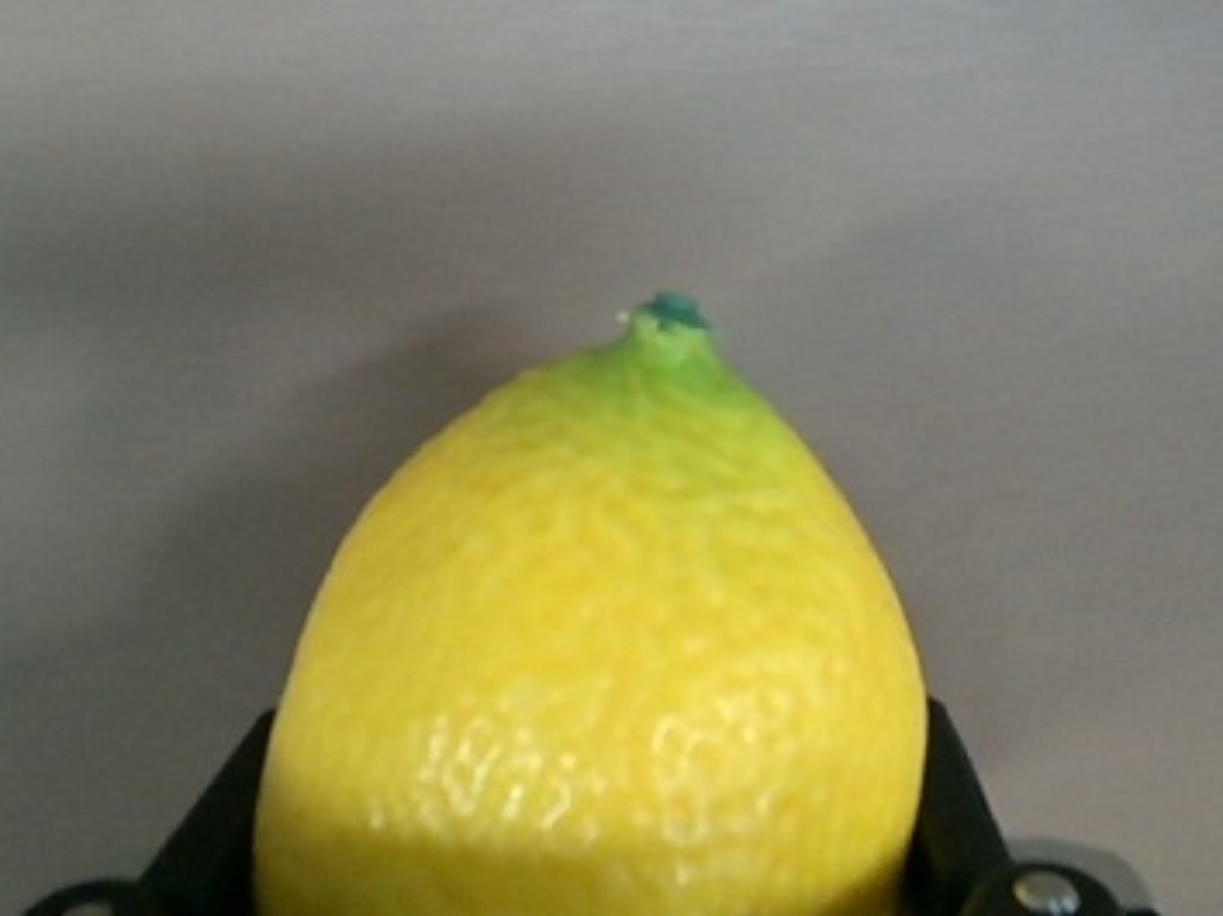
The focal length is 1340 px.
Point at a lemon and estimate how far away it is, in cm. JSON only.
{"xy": [595, 769], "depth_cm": 10.1}
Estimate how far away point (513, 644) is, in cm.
10.6
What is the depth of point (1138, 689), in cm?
20.4
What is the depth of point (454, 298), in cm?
18.5
